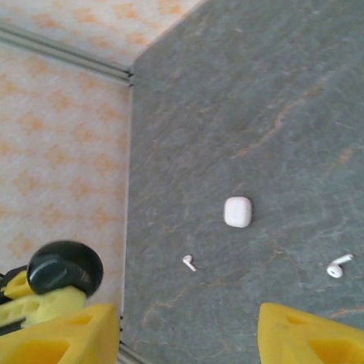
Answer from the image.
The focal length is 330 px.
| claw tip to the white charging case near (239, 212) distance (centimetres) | 38.6 |
